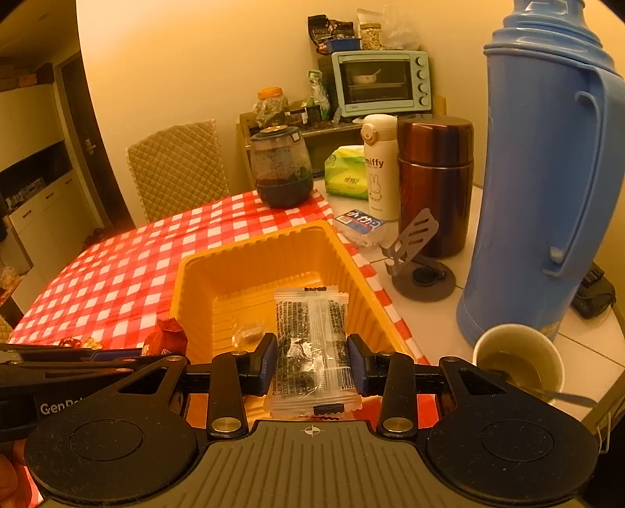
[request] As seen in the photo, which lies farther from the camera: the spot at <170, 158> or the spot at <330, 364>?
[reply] The spot at <170, 158>
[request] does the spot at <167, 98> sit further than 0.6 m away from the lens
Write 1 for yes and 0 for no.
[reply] 1
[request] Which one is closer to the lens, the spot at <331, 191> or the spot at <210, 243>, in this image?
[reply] The spot at <210, 243>
